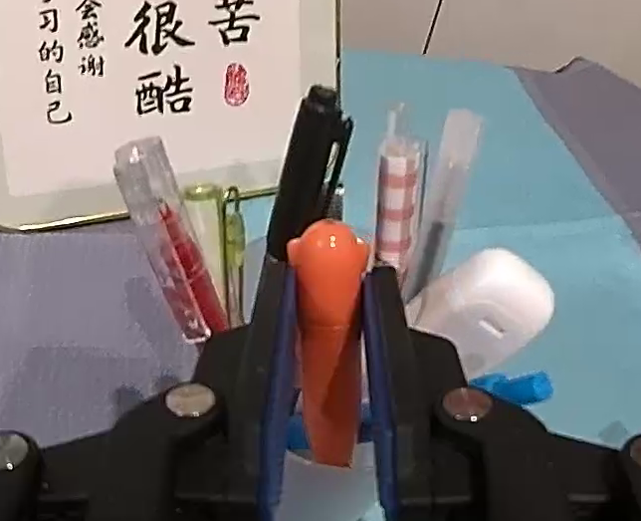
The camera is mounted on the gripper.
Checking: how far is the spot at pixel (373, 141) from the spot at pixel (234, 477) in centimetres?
They're about 31.1 centimeters apart.

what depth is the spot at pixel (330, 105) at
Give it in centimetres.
Roughly 14.4 centimeters from the viewpoint.

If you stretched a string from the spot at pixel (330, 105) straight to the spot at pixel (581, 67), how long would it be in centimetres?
~50.8 centimeters

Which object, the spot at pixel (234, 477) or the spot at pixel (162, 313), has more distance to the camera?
The spot at pixel (162, 313), I'd say.

